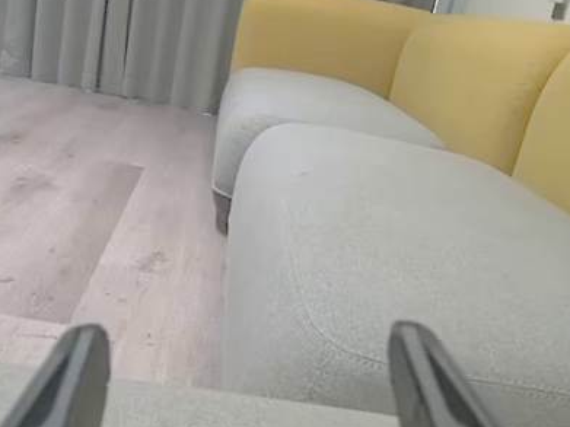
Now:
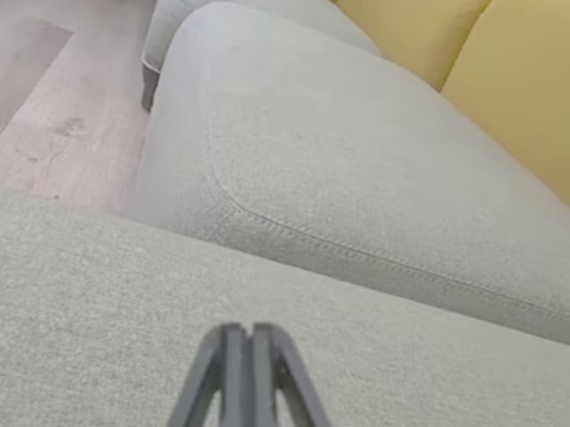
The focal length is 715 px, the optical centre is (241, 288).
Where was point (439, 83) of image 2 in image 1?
[509, 167]
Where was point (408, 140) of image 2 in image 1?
[496, 245]
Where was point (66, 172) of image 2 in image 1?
[154, 309]
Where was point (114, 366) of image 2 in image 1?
out of view
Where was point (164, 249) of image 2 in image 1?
out of view
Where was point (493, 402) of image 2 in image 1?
out of view
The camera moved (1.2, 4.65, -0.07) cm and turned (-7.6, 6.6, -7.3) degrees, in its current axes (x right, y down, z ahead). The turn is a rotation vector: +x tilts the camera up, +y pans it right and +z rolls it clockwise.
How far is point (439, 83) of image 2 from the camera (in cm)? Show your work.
In image 1: (509, 167)
Lens distortion: small
With the camera's turn undone = (509, 167) rotated by (7.6, -6.6, 7.3) degrees = (444, 103)
Parallax in y = 103 - 83 = 20 px
Pixels from centre = 103 - 288 = -185 px
Depth = (focal length * move down - pixels from centre * move ahead) / parallax = (715 * 4.65 - (-185) * (-0.07)) / 20 = (3324.75 - 12.95) / 20 = 3311.8 / 20 = 165.6 cm
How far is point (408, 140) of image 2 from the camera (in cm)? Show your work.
In image 1: (496, 245)
Lens distortion: small
With the camera's turn undone = (496, 245) rotated by (7.6, -6.6, 7.3) degrees = (419, 179)
Parallax in y = 179 - 140 = 39 px
Pixels from centre = 179 - 288 = -109 px
Depth = (focal length * move down - pixels from centre * move ahead) / parallax = (715 * 4.65 - (-109) * (-0.07)) / 39 = (3324.75 - 7.63) / 39 = 3317.12 / 39 = 85.1 cm
